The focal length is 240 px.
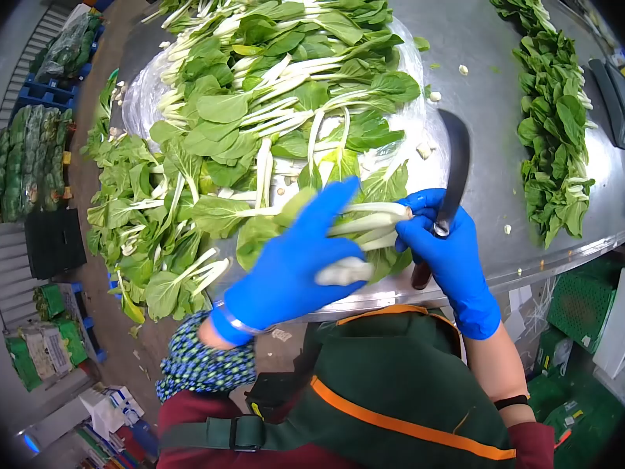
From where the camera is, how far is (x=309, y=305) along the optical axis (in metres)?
0.20

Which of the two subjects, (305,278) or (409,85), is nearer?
(305,278)

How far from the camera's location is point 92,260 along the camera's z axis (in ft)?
5.35

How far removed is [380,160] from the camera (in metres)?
0.40

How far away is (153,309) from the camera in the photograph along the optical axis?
465 mm

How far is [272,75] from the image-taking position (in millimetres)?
372

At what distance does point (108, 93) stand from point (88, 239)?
0.71 metres

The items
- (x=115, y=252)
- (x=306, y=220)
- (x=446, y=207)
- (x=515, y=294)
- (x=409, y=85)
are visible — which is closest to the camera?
(x=446, y=207)

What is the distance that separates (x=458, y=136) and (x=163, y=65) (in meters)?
0.72

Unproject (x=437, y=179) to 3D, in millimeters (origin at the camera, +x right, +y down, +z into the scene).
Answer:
(236, -102, 400)

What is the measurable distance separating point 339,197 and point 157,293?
1.584 feet

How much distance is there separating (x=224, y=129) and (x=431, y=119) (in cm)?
39.0

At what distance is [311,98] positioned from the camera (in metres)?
0.39

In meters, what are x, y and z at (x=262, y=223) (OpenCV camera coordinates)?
(-0.064, -0.014, 0.305)

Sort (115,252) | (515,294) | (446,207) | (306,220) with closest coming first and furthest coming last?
(446,207)
(306,220)
(115,252)
(515,294)

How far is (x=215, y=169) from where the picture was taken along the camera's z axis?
1.345 feet

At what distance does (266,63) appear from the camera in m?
0.38

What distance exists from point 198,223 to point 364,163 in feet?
1.11

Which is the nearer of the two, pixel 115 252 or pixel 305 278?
pixel 305 278

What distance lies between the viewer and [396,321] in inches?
14.45

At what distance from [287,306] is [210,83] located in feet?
1.40

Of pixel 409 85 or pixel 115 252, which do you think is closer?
pixel 409 85

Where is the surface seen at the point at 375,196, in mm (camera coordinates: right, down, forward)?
(112, -67, 410)
